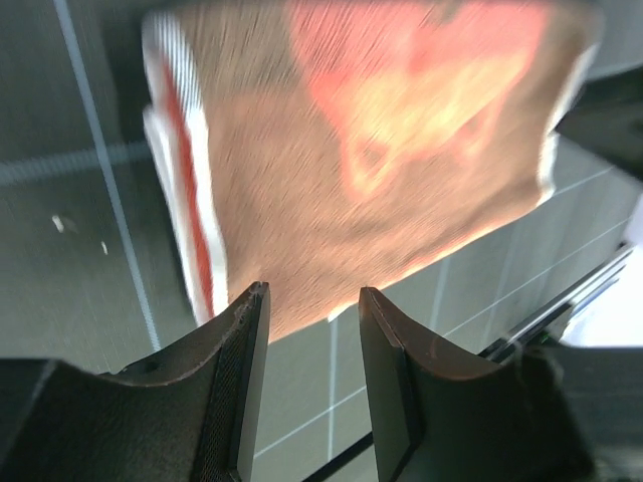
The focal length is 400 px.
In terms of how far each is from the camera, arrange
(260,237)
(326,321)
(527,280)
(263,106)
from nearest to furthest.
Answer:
(263,106) → (260,237) → (326,321) → (527,280)

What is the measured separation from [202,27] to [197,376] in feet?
0.37

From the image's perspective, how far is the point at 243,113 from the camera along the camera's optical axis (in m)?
0.14

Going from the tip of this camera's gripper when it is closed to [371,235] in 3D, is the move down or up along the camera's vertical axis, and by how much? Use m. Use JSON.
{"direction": "up", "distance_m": 0.022}

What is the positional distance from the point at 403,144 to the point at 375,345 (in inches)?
4.57

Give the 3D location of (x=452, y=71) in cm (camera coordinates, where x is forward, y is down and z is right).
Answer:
(18.7, -8.2, 6.2)

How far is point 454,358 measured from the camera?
0.07 m

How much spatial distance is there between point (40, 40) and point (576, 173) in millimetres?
431

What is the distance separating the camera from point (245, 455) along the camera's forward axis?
10.0 centimetres

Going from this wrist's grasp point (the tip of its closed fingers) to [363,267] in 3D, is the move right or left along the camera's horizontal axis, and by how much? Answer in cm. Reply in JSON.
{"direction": "right", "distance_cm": 2.4}

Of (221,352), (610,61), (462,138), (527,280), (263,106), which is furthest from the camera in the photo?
(527,280)

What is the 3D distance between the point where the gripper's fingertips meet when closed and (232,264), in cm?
4.0

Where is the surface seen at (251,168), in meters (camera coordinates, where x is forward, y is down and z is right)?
(0.152, -0.029, -0.027)

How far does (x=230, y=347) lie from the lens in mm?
87

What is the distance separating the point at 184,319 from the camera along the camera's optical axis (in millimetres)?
183

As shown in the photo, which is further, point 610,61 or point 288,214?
point 610,61

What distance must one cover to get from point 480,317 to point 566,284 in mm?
215

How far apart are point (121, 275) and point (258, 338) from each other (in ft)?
0.23

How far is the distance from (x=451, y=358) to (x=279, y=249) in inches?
4.30

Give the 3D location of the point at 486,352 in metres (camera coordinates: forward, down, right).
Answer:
(0.454, 0.127, 0.190)

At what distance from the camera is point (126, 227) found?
0.490ft

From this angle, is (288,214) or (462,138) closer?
(288,214)

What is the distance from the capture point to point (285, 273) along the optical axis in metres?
0.18

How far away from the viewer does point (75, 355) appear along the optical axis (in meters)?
0.16

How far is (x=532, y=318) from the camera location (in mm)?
506

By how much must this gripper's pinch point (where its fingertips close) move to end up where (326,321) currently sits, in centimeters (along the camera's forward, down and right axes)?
(9.9, 3.1, 0.6)
